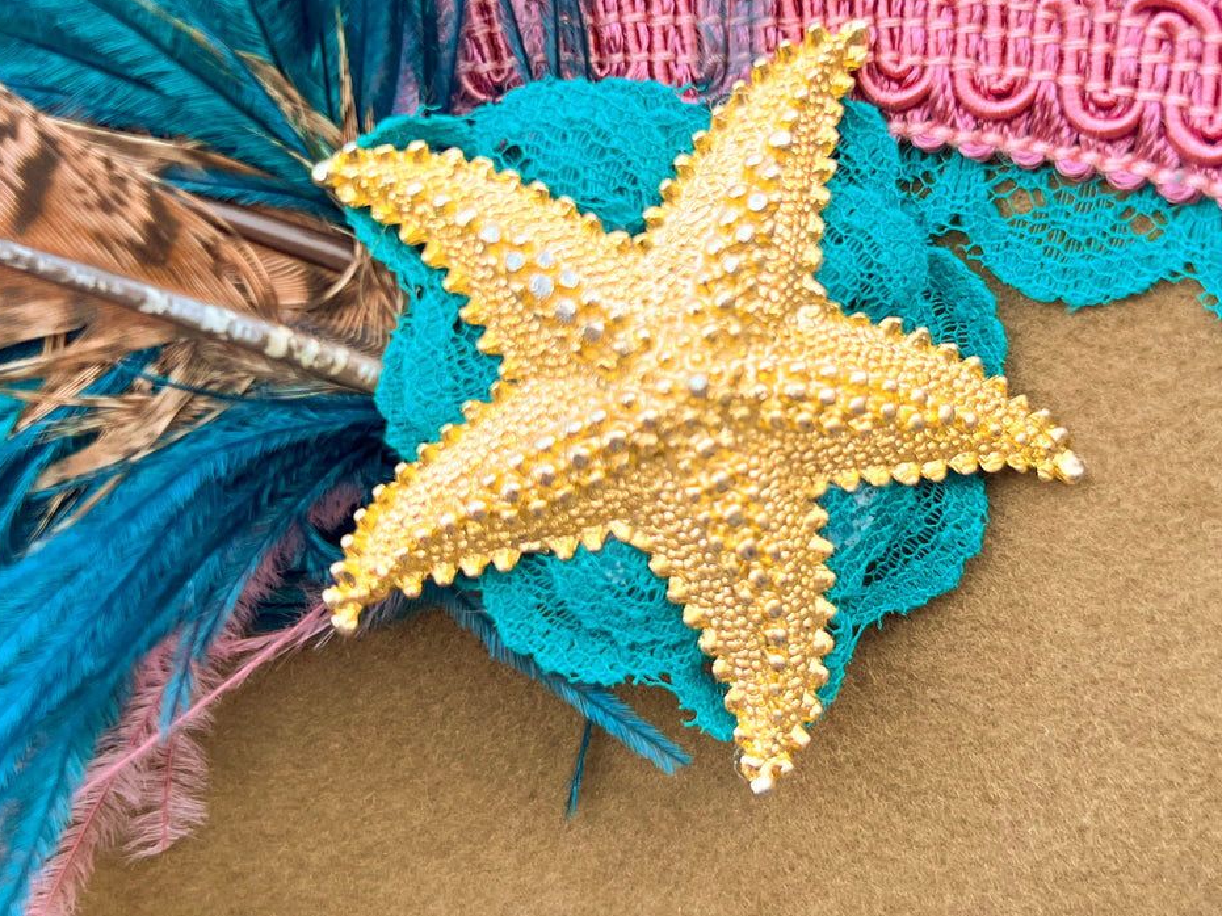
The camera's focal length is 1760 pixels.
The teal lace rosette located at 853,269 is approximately 50 millimeters in width.
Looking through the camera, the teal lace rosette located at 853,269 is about 133 millimeters away.
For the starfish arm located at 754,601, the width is 12 millimeters.
